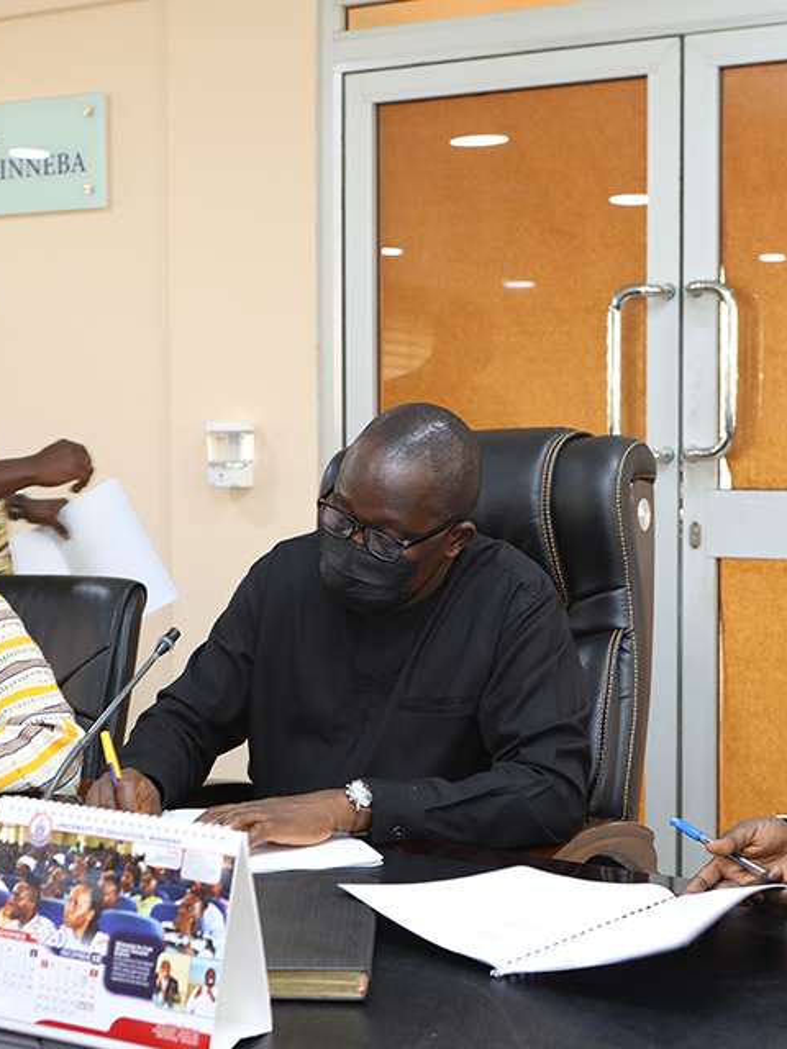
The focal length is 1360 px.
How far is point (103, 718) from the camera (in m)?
1.463
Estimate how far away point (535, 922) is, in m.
1.205
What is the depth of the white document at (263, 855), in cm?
145.9
